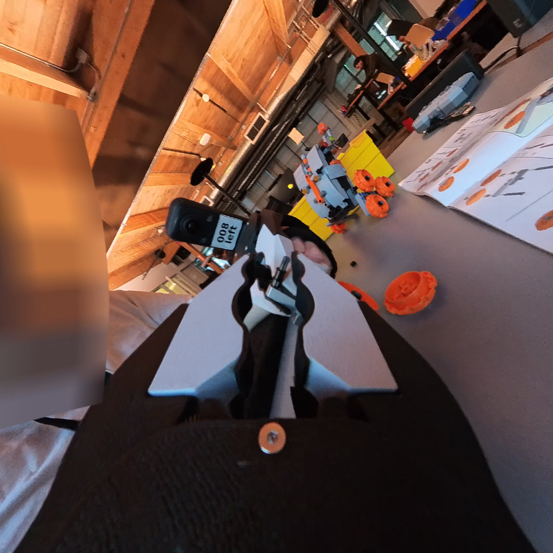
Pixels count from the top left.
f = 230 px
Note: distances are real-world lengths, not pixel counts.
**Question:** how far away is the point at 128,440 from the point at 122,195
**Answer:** About 374.4cm

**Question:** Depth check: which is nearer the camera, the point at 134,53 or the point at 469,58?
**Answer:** The point at 469,58

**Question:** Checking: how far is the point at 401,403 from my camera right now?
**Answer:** About 6.0cm

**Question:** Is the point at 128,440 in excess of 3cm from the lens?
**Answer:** Yes

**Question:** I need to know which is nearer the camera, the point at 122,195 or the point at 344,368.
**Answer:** The point at 344,368

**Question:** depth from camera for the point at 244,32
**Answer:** About 425.4cm

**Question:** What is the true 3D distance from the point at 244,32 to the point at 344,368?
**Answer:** About 616.9cm

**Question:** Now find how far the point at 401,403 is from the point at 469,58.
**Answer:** About 63.2cm

